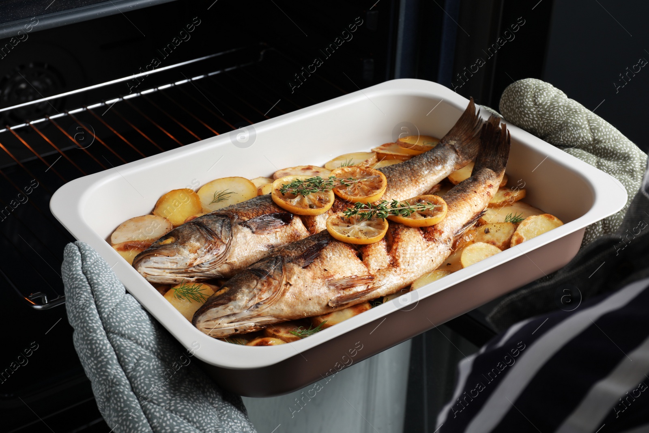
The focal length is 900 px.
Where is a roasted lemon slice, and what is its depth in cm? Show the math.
Location: (300, 199)
Edge pixels: (271, 190), (331, 205)
Span in the image = √((331 − 271)² + (205 − 190)²) = 62 px
Real span ≈ 4.5 cm
Depth = focal length × real span ÷ span in the image = 900 × 4.5 ÷ 62 = 65.3 cm
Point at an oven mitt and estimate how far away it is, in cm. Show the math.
Location: (576, 137)
Edge pixels: (515, 82), (635, 193)
Span in the image = √((635 − 515)² + (193 − 82)²) = 163 px
Real span ≈ 13.2 cm
Depth = focal length × real span ÷ span in the image = 900 × 13.2 ÷ 163 = 72.9 cm
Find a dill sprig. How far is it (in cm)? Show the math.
Location: (387, 209)
Edge pixels: (342, 212), (439, 205)
Span in the image = √((439 − 342)² + (212 − 205)²) = 97 px
Real span ≈ 6.9 cm
Depth = focal length × real span ÷ span in the image = 900 × 6.9 ÷ 97 = 64.0 cm
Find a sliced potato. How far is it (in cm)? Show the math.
Location: (339, 315)
Edge pixels: (313, 324), (370, 305)
Span in the image = √((370 − 313)² + (324 − 305)²) = 60 px
Real span ≈ 4.1 cm
Depth = focal length × real span ÷ span in the image = 900 × 4.1 ÷ 60 = 61.5 cm
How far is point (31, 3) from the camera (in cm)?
60.8
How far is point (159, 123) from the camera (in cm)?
85.2
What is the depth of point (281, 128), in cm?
73.7
